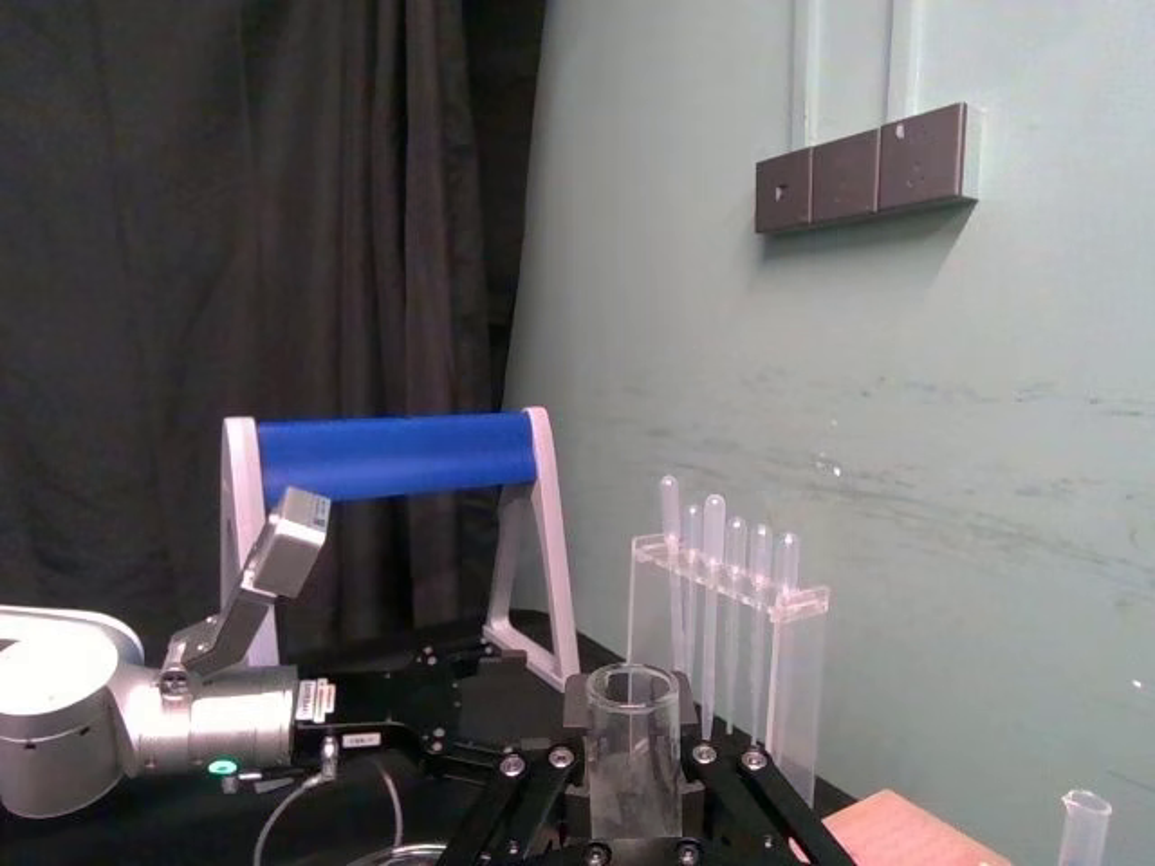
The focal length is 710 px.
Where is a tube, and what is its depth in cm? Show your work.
Position in the image: (632, 747)
Opposite edges: (585, 751), (679, 751)
Size in the image = 679 - 585 = 94 px
Real size: about 1.9 cm
Depth = focal length * real size / size in the image = 710 * 1.9 / 94 = 14.4 cm
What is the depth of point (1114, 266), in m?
0.603
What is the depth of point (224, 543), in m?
0.591
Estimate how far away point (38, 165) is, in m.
1.022
